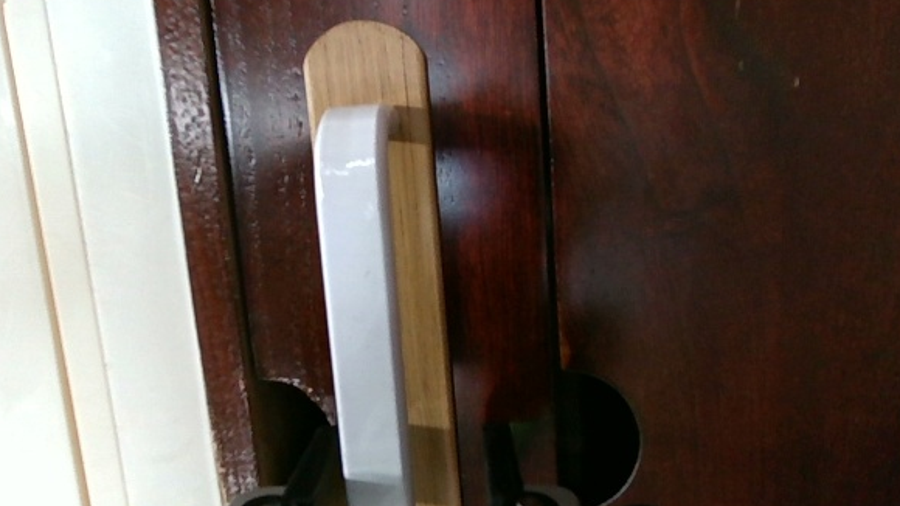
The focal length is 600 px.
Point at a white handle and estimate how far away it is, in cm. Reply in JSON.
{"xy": [349, 146], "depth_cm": 11.9}
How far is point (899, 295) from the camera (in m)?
0.14
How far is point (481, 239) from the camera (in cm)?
14.8
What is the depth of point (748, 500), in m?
0.16
